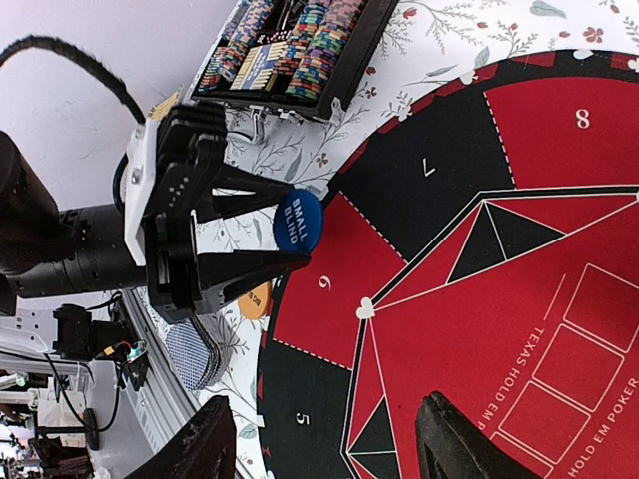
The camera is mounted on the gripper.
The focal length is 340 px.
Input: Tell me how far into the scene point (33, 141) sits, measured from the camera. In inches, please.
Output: It's roughly 18.0 inches from the lens.
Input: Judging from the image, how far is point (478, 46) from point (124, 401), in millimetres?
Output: It comes to 714 millimetres.
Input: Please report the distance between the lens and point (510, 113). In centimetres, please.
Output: 19.7 centimetres.
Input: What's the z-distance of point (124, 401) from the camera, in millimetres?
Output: Depth: 497 millimetres.
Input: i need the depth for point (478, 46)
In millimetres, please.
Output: Close to 221 millimetres.
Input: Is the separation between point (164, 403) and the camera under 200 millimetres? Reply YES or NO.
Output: NO
